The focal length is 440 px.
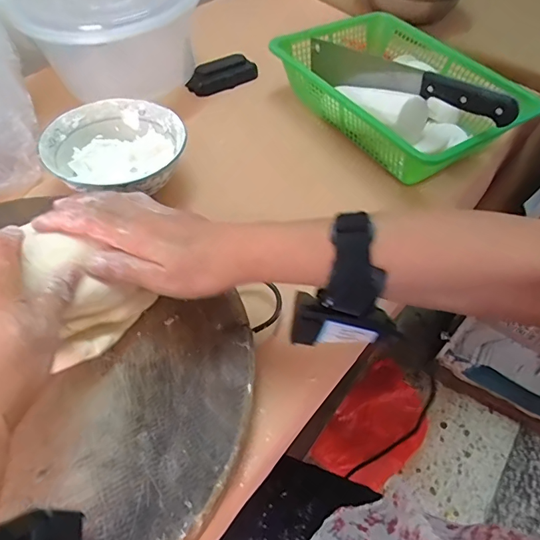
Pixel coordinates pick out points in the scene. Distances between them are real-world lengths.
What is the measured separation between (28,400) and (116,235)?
116mm

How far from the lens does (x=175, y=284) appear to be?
293 millimetres

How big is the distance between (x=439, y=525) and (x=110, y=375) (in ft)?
1.183

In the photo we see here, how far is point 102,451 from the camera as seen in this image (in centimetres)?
29.4

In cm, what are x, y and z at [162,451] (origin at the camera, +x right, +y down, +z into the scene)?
(-7.3, 12.2, 29.7)

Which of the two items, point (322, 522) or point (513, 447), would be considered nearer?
point (322, 522)

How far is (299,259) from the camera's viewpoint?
292 mm

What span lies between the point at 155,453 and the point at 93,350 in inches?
3.30

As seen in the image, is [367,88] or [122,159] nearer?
[122,159]

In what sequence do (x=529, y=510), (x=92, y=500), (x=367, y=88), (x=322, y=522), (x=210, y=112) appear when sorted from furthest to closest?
(x=529, y=510), (x=210, y=112), (x=367, y=88), (x=322, y=522), (x=92, y=500)

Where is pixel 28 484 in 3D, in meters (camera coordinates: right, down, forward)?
(-0.152, 0.135, 0.277)

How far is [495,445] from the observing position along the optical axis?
105.9 centimetres

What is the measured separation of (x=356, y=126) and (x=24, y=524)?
1.670 feet

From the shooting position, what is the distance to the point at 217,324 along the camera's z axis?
359 mm

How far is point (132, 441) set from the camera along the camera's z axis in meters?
0.299

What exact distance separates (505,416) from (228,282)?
1.076m

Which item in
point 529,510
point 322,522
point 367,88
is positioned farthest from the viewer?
point 529,510

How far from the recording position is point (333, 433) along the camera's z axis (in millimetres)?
1031

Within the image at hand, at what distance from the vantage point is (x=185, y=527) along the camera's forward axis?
0.271 m

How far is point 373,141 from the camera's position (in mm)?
531

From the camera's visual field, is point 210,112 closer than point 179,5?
No

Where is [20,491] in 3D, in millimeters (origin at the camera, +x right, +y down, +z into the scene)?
(-156, 139, 275)

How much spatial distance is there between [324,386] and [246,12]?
0.806 metres
